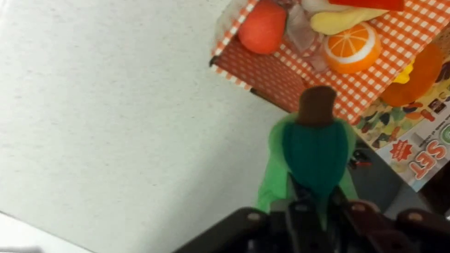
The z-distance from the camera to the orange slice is 0.349 metres.
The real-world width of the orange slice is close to 0.056 metres.
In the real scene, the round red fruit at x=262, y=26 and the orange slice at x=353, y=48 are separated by 0.098 metres, point to point.
